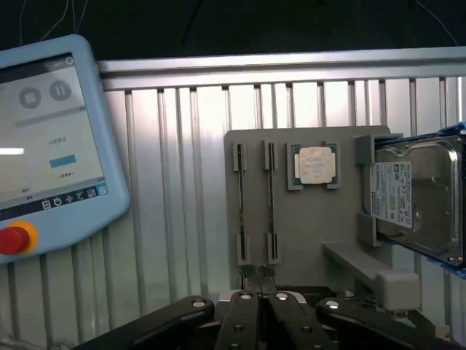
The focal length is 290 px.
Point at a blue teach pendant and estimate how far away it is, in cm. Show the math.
Pixel: (51, 139)
Endpoints: (22, 46), (68, 245)
Size in pixels = √((68 - 22)² + (245 - 46)²) = 204 px
Physical size ≈ 22.8 cm
Depth = focal length · physical size / size in pixels = 290 · 22.8 / 204 = 32.4 cm
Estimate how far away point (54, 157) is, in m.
0.320
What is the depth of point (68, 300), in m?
0.357
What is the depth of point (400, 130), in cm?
36.4
